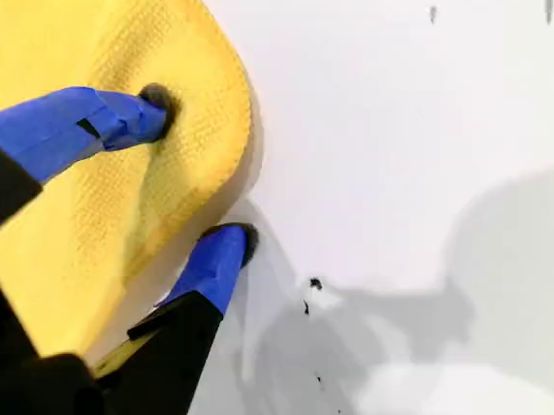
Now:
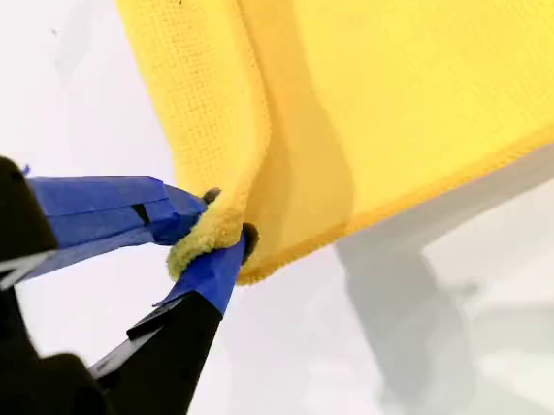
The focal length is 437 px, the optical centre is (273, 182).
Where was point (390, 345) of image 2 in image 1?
out of view
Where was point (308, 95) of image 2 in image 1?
out of view
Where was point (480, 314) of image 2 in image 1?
out of view
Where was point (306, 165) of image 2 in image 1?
out of view
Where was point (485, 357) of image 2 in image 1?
out of view
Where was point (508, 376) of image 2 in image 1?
out of view
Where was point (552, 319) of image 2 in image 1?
out of view
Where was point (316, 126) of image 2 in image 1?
out of view
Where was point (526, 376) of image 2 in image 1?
out of view
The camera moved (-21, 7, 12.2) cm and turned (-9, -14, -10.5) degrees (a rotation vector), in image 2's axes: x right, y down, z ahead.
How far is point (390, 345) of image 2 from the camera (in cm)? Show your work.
Match in image 1: out of view, so can't triangulate
Estimated depth ≈ 18.5 cm
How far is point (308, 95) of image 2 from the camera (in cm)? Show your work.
Match in image 1: out of view, so can't triangulate
Estimated depth ≈ 17.4 cm
